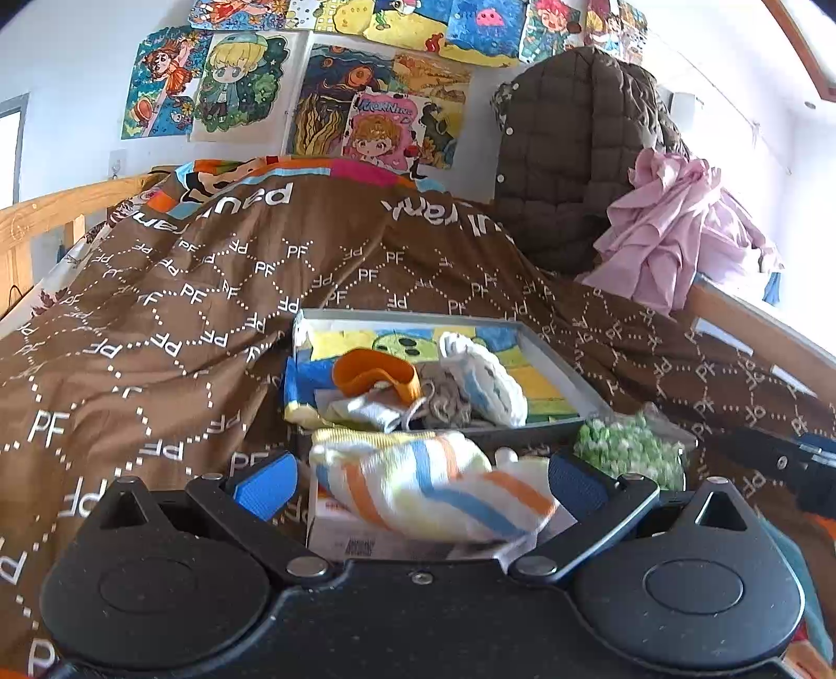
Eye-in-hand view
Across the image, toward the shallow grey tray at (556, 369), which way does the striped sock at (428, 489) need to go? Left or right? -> right
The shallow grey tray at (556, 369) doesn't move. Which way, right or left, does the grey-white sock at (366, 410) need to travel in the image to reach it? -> right
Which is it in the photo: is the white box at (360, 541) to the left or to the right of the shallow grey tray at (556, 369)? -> left
